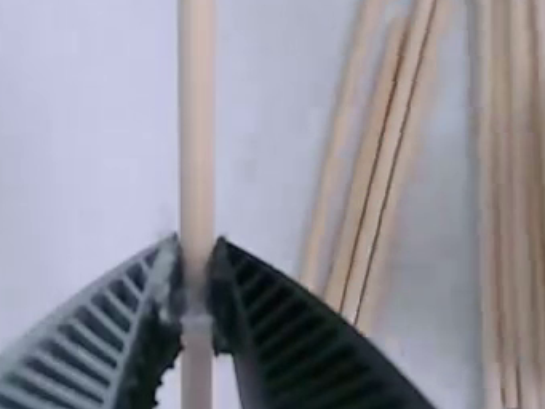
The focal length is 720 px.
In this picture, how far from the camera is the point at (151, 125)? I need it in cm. 24.8
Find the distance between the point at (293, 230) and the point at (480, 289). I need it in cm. 6.3
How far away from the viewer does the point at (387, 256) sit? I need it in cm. 24.3
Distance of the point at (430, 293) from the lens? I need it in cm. 24.2
